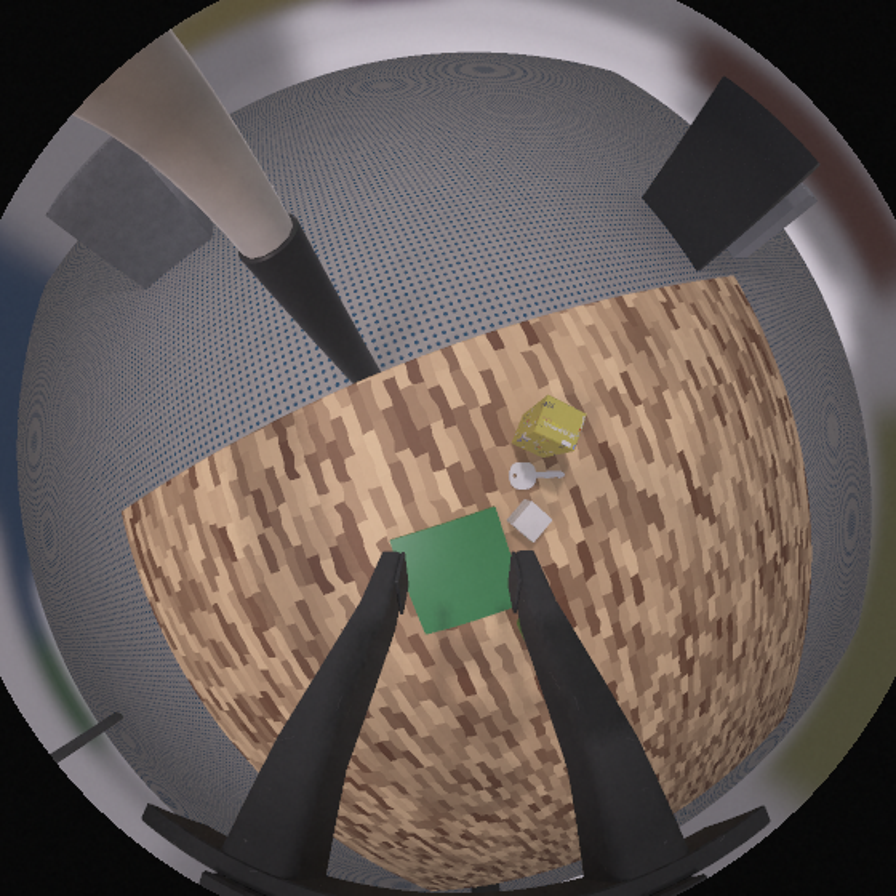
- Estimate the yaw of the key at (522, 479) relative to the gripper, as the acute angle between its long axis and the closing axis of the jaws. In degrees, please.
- 0°
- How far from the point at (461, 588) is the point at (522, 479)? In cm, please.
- 11.5 cm
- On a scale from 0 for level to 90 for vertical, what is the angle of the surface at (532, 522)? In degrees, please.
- 0°
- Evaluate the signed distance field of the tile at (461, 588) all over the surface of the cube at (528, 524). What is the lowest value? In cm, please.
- 0.7 cm
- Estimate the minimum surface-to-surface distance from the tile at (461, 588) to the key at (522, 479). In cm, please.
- 2.4 cm
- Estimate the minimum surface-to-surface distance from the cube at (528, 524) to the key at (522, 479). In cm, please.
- 0.9 cm
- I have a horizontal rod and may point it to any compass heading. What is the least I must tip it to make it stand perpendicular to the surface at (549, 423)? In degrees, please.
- 89°
